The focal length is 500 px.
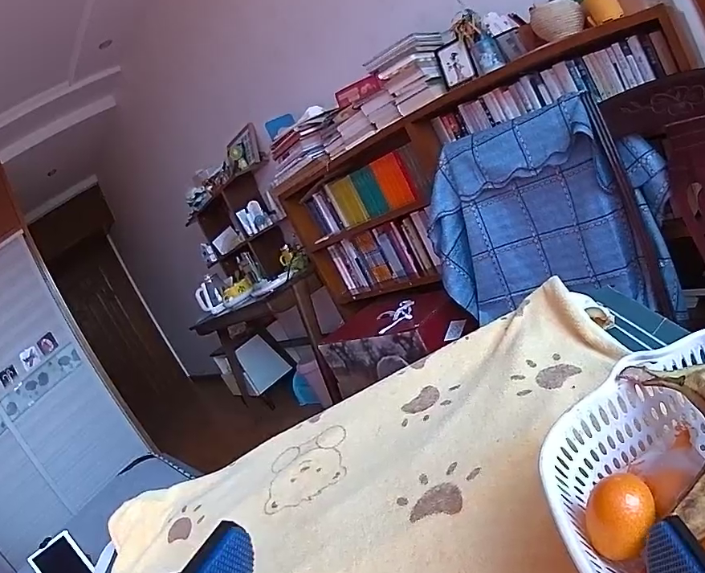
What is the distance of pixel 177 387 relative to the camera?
5.036 meters

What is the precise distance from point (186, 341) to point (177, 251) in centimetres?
126.4

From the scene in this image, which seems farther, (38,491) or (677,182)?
(38,491)

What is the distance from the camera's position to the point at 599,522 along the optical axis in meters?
0.194

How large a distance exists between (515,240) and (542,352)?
760mm

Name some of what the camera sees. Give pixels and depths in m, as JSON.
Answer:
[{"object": "tablet", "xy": [63, 563], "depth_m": 1.096}]

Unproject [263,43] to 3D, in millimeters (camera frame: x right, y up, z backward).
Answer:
(-456, 1142, -2106)

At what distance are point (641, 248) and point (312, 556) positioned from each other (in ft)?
3.117

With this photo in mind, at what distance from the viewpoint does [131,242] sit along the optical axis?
484.7 cm

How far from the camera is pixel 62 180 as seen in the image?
435.1 cm

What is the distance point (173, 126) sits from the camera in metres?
3.097

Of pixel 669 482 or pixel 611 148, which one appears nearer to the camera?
pixel 669 482

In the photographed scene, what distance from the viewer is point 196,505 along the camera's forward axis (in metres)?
0.540

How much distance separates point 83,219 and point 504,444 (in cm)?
543.3

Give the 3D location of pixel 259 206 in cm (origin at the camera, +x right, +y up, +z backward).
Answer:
(-48.0, 41.8, -249.5)

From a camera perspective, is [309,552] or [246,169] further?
[246,169]

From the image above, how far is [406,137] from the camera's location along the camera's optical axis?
1.534m

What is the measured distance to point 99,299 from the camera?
195.69 inches
